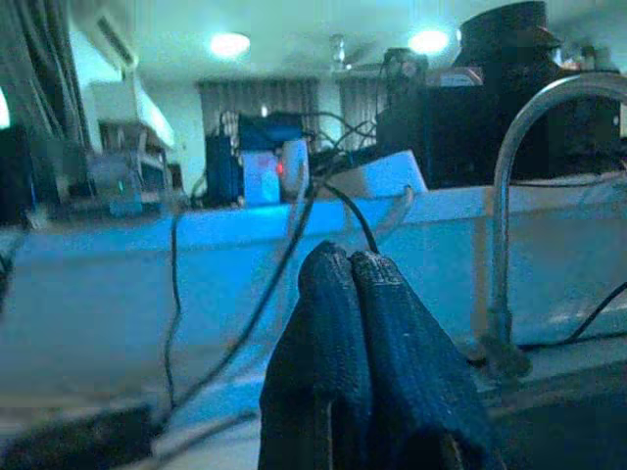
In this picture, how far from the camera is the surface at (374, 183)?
Close to 42.3 cm.
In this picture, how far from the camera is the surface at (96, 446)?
Close to 37.5 cm.
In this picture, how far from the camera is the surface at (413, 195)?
Close to 42.5 cm.
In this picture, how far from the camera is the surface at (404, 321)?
Close to 6.8 cm.
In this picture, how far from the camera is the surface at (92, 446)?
Close to 37.6 cm.
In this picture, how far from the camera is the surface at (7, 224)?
Close to 38.6 cm.
